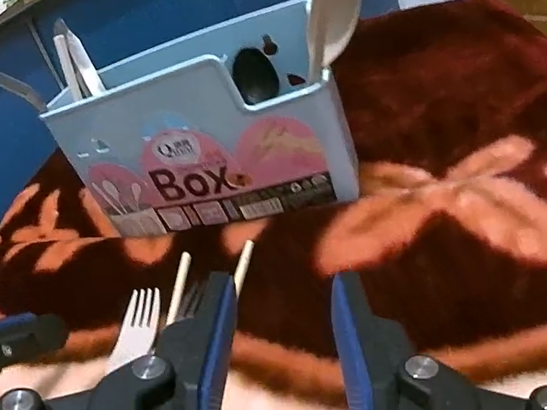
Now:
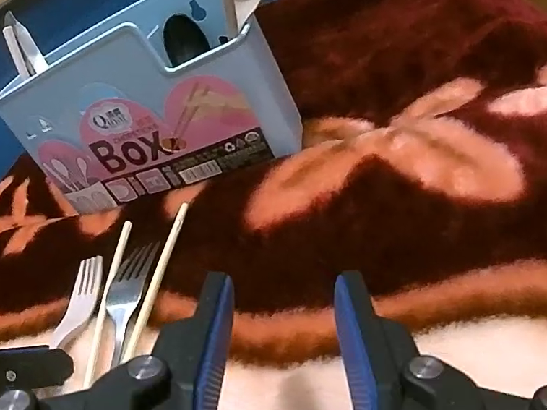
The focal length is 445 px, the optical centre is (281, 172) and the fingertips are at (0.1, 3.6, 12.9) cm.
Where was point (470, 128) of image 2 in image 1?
[530, 191]
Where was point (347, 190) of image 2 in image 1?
[417, 242]
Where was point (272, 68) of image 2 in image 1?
[340, 112]
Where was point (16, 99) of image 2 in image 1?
[71, 115]
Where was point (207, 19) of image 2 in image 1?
[279, 55]
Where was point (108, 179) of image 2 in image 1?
[161, 206]
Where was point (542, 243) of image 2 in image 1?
out of view
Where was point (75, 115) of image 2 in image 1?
[138, 140]
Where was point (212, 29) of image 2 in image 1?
[283, 66]
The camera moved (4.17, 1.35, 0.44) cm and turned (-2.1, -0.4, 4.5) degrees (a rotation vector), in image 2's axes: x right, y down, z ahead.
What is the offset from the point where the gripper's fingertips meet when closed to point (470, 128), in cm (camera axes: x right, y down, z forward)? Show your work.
Same point in image 1: (530, 191)
Lens distortion: too large to triangulate
Depth by eye ≈ 20.9 cm
Right of the camera ≈ 9.5 cm
Down from the camera ≈ -2.2 cm
From the fingertips = (right, down, depth) - fingertips = (9.5, -2.2, 20.9) - (0.1, 3.6, 12.9) = (9.4, -5.8, 8.0) cm
Is that point where the fingertips would close? no
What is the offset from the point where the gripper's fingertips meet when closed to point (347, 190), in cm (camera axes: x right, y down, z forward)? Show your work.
Same point in image 1: (417, 242)
Lens distortion: too large to triangulate
Depth by eye ≈ 21.4 cm
Right of the camera = (x - centre x) * depth / focal length = (347 - 281) * 21.4 / 445 = 3.2 cm
Down from the camera = (y - centre y) * depth / focal length = (190 - 172) * 21.4 / 445 = 0.9 cm
From the fingertips = (right, down, depth) - fingertips = (3.2, 0.9, 21.4) - (0.1, 3.6, 12.9) = (3.1, -2.7, 8.5) cm
Is that point where the fingertips would close? no
